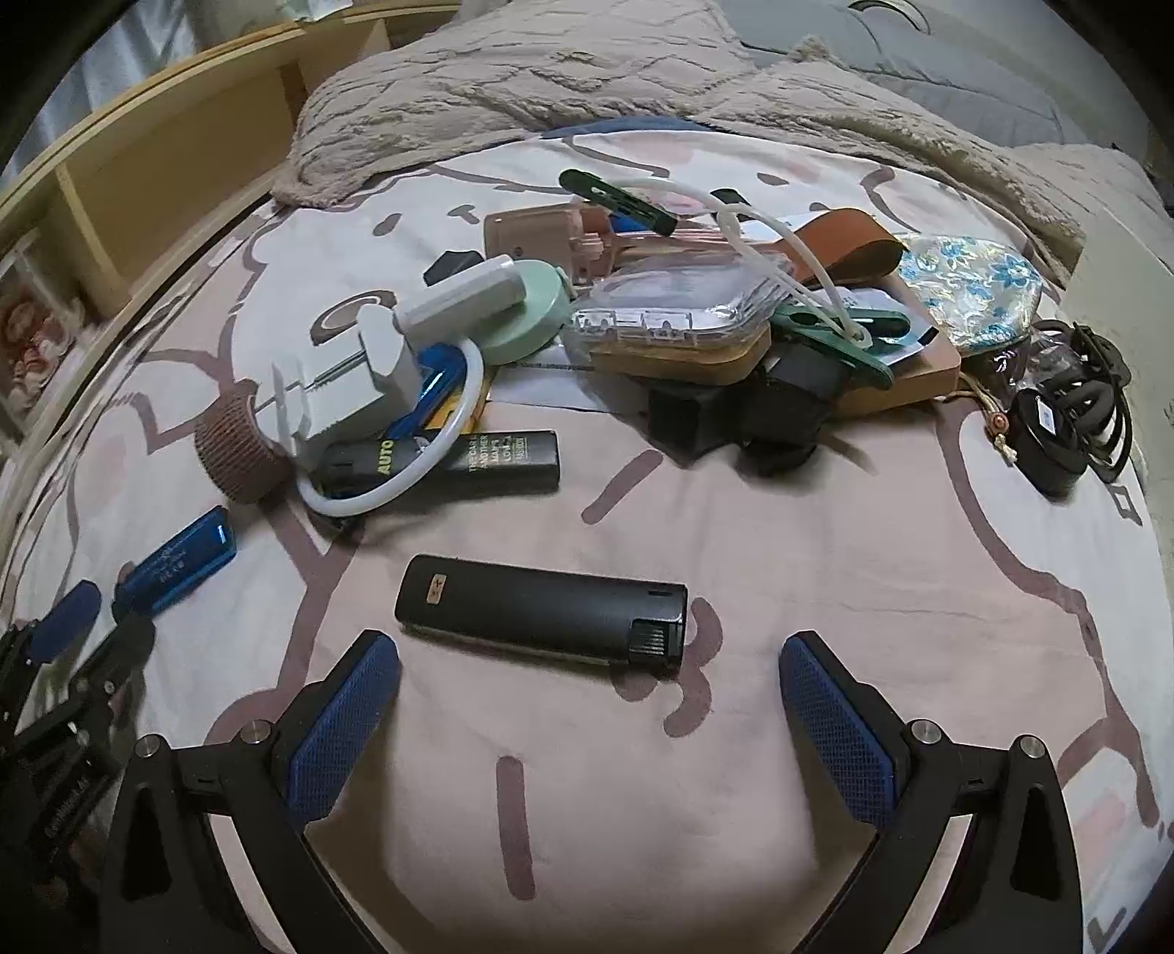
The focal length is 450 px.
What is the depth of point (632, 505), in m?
0.14
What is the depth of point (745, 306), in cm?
12.3
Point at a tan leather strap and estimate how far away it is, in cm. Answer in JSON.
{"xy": [844, 243], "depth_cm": 13.8}
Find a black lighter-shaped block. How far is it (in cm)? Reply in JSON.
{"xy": [543, 623], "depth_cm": 10.8}
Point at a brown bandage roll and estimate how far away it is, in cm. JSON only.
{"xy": [238, 454], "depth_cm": 11.9}
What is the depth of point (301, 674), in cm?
11.1
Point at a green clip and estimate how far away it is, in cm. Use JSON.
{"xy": [830, 337], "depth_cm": 12.4}
